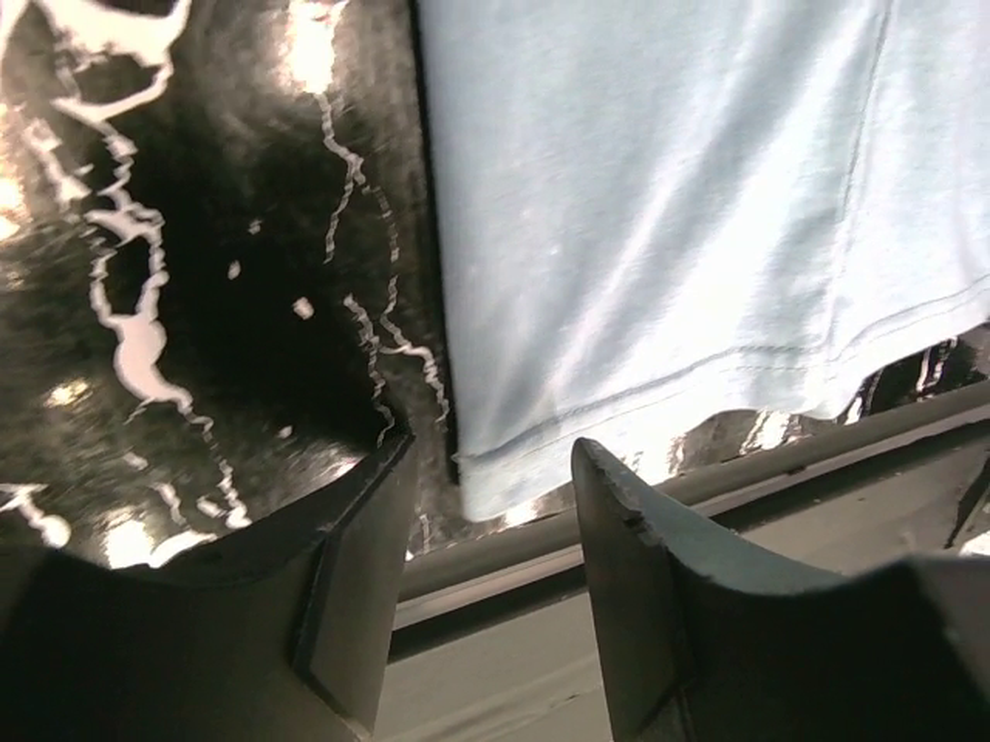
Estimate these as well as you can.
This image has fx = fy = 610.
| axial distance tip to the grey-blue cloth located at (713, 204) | 52 millimeters |
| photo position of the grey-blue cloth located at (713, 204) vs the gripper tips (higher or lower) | higher |
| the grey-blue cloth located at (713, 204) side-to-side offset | right by 57 millimeters |
